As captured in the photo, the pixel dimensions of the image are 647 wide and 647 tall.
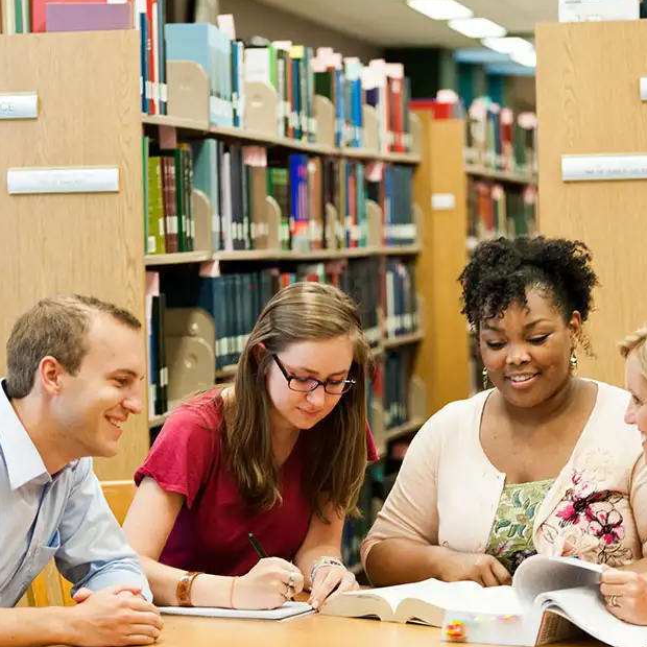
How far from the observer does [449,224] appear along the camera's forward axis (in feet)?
23.1

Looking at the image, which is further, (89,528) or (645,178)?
(645,178)

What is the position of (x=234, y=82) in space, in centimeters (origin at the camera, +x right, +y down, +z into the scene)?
(-31, -85, 436)

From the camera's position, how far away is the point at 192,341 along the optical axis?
4.05 m

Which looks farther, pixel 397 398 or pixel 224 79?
pixel 397 398

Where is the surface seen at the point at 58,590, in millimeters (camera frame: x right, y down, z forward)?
(-624, 629, 2902)

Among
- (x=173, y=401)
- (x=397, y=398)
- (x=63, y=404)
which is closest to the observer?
(x=63, y=404)

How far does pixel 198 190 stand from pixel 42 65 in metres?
0.90

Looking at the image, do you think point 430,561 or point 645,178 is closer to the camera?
point 430,561

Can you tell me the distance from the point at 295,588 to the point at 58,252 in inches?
58.6

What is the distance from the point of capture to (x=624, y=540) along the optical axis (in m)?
2.36

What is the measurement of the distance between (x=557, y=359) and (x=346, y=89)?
3.68m

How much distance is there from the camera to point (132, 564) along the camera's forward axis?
211 centimetres

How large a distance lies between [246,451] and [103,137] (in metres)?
1.26

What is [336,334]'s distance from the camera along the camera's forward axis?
2336 mm

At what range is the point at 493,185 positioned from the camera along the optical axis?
894cm

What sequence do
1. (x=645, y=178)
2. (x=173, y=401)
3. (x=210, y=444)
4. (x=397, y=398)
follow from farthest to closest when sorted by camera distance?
(x=397, y=398), (x=173, y=401), (x=645, y=178), (x=210, y=444)

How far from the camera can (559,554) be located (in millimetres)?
2214

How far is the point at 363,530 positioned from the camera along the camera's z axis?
5.85m

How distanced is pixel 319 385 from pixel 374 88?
14.0ft

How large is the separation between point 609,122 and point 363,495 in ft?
9.76

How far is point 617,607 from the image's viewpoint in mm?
1858

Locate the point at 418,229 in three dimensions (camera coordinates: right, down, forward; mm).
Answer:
(543, -537, 6998)
